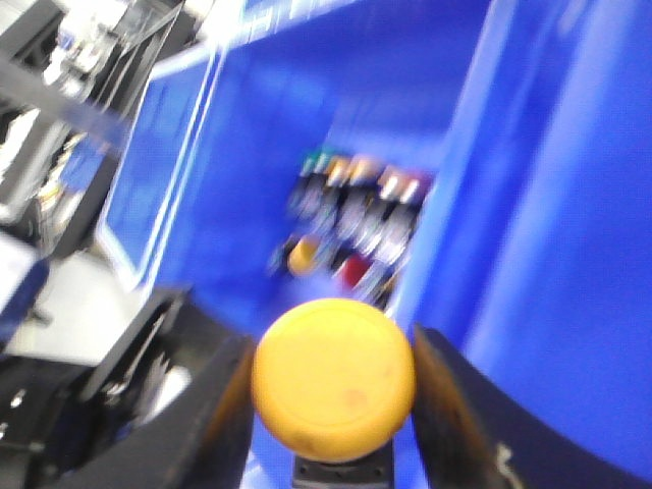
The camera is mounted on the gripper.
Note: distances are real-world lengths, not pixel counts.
Prompt: How much distance lies between the spot at (383, 317) and the spot at (502, 259), point to point?
Response: The spot at (383, 317) and the spot at (502, 259) are 105 millimeters apart.

Prompt: What is the depth value of the spot at (502, 259)?
Response: The distance between the camera and the spot at (502, 259) comes out to 195 millimeters.

Prompt: depth from camera for the spot at (290, 55)
Response: The estimated depth of the spot at (290, 55) from the camera is 501 millimeters.

Prompt: what depth is the spot at (383, 317) at
Response: The photo places the spot at (383, 317) at a depth of 106 millimeters.

Prompt: What's the distance to the spot at (212, 153) from the camera position?
Response: From the viewpoint of this photo, the spot at (212, 153) is 589 millimeters away.

Prompt: is the spot at (444, 72) more distant from the lens than the spot at (612, 268)
Reply YES or NO.
Response: YES

Prompt: In this image, is the spot at (441, 219) over 97 millimeters away from the camera? Reply YES or NO.
Response: YES

Prompt: Not the pixel distance, the real one: how far is the spot at (612, 268) from the spot at (212, 153)?
Response: The distance from the spot at (612, 268) to the spot at (212, 153) is 481 millimeters.

